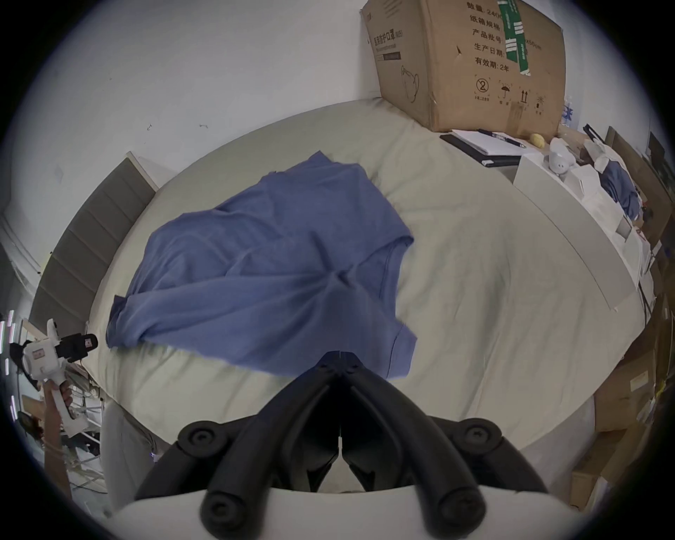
Operator: Compare the depth of pixel column 457, row 410 and pixel column 311, row 231. Which is farther?
Robot: Pixel column 311, row 231 is further.
Operator: Depth of pixel column 263, row 152 from the viewer, in millimeters?
Robot: Around 514 mm.
Operator: Seen from the camera, which is farther off, pixel column 291, row 352 or pixel column 330, row 155?
Robot: Pixel column 330, row 155 is the farther one.
